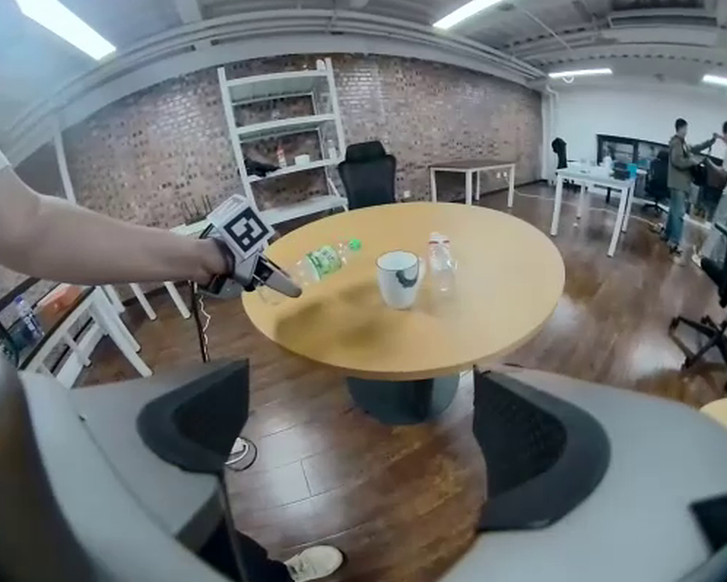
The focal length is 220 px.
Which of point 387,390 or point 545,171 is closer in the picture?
point 387,390

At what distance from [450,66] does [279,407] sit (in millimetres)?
4625

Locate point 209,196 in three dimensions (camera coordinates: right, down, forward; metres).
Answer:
(-1.770, -1.035, 2.045)

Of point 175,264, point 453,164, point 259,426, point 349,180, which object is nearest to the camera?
point 175,264

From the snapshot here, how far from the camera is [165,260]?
24.8 cm

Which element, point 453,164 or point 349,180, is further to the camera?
point 453,164

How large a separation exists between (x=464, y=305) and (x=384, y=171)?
168.2 centimetres

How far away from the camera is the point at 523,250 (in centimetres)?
52.3

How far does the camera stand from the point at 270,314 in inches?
18.43

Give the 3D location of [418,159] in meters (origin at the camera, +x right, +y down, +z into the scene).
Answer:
(0.827, -1.918, 2.845)

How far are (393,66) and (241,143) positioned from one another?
225.5cm

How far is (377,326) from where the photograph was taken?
15.67 inches

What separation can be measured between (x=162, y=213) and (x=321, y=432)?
2753 millimetres

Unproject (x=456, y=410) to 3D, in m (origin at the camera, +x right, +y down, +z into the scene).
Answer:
(0.414, 0.550, 0.920)

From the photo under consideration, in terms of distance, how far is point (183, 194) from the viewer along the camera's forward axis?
190.3 cm

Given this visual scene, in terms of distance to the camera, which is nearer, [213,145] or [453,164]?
[213,145]

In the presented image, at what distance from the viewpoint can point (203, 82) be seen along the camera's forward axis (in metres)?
1.384

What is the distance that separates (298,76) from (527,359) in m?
2.658

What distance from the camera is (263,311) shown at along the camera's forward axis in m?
0.480

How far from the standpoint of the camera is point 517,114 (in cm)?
316.9

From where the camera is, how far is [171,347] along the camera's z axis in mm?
1455

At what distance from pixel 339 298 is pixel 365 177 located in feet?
5.243

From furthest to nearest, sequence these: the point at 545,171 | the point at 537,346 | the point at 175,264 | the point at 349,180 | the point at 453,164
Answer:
the point at 545,171
the point at 453,164
the point at 349,180
the point at 537,346
the point at 175,264
